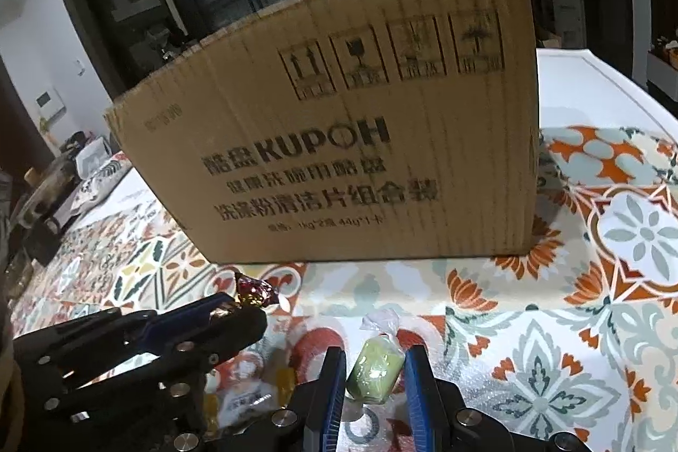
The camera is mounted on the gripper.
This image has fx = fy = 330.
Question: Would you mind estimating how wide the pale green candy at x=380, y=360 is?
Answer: 0.7 in

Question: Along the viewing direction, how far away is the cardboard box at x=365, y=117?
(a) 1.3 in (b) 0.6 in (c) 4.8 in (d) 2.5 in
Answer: (c) 4.8 in

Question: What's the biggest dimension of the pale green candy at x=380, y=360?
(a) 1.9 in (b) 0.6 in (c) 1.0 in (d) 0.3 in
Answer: (c) 1.0 in

